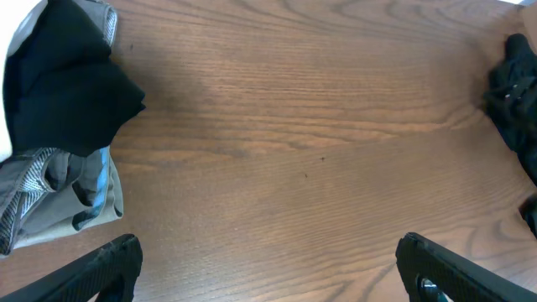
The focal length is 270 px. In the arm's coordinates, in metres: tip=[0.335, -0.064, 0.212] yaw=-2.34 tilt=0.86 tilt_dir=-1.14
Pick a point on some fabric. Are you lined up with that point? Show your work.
Fabric: pixel (73, 97)
Going straight down, the gripper lands at: (188, 244)
Offset right in the picture: about -0.107 m
Offset up in the picture: about 0.106 m
Picture right, in the arm's axes = (cos(yaw), sin(yaw)) = (cos(-2.34), sin(-2.34)) = (-0.696, -0.718)
Picture up, in the arm's axes = (-sin(yaw), cos(yaw)) = (0.718, -0.696)
Move = offset right * picture right + offset up * picture up = -0.107 * (-0.696, -0.718) + 0.106 * (0.718, -0.696) = (0.151, 0.003) m
New position = tip + move = (0.335, -0.064) + (0.151, 0.003) = (0.486, -0.061) m
Length of the move = sqrt(0.151^2 + 0.003^2) = 0.151 m
Lined up (within 0.02 m)? 0.151 >= 0.02, so no
